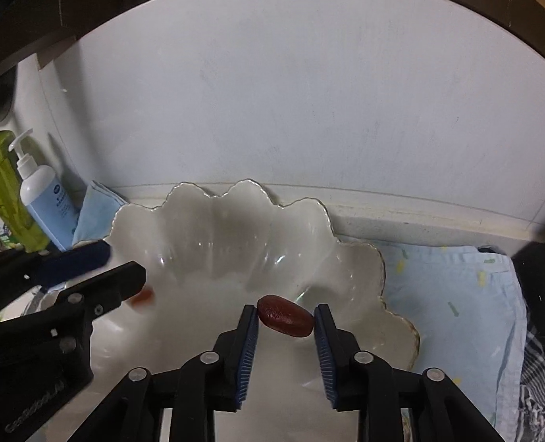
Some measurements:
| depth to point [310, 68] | 147mm |
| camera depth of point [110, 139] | 208mm |
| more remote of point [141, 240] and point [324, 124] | Point [141, 240] |
